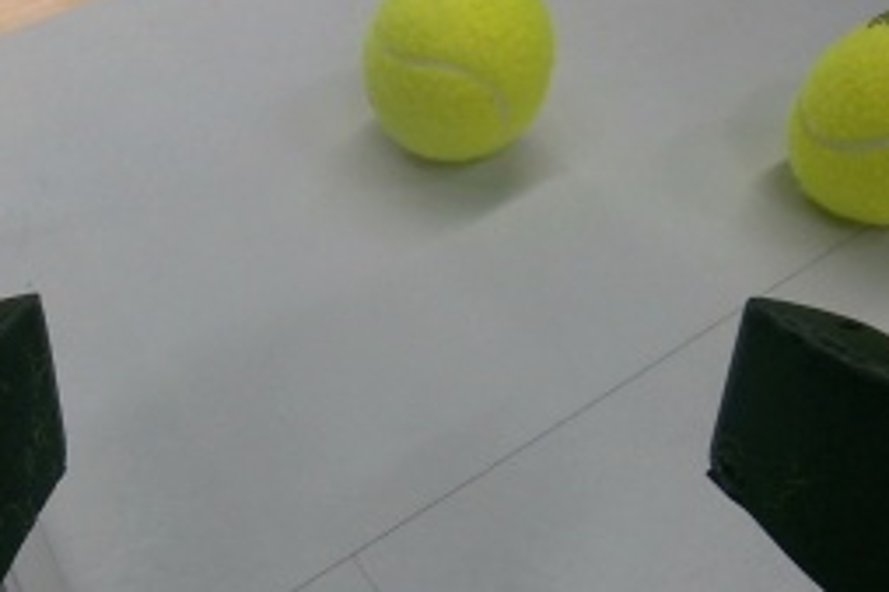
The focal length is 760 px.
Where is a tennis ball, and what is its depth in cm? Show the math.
Pixel: (460, 43)
Opposite edges: (365, 70), (547, 70)
Apparent size = 547 - 365 = 182 px
Real size ≈ 6.0 cm
Distance = focal length × real size / apparent size = 760 × 6.0 / 182 = 25.1 cm
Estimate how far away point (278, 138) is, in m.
0.298
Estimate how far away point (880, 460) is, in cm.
7.4
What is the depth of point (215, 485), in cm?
21.7
